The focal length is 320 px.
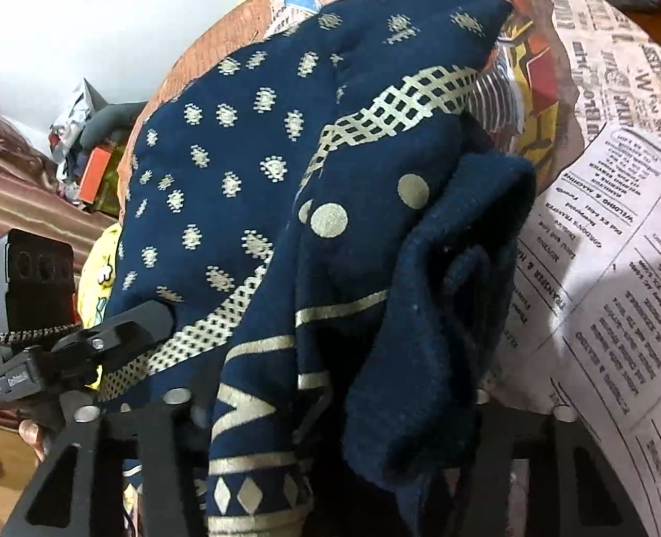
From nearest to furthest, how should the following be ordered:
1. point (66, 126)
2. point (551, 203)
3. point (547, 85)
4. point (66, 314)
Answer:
1. point (551, 203)
2. point (547, 85)
3. point (66, 314)
4. point (66, 126)

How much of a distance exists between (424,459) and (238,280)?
0.096 meters

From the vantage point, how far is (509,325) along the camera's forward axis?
3.90 inches

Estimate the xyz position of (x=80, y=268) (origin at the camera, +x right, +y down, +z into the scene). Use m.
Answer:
(-1.460, 0.020, 1.441)

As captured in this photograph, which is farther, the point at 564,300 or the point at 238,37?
the point at 238,37

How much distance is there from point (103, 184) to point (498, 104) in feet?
5.349

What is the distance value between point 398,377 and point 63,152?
1839 millimetres

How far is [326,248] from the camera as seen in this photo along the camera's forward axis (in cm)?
7.6

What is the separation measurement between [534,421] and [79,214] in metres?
2.040

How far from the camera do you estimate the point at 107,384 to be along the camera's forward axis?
0.424 ft

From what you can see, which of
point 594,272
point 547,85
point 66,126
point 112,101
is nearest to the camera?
point 594,272

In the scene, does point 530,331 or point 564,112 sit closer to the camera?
point 530,331

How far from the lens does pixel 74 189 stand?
138.8cm

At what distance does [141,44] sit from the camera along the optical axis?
0.951 m

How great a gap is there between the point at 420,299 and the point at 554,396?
6.8 cm

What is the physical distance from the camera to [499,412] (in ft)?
0.221

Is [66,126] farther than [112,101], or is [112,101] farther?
[112,101]

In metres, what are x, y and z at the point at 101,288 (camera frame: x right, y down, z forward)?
(-0.440, 0.044, 0.496)

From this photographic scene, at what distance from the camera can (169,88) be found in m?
0.458

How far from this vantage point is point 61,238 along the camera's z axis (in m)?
1.342

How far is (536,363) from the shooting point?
0.088 metres

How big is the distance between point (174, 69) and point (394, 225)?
0.617 m

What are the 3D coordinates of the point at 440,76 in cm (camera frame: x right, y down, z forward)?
(3.3, -5.6, 7.7)
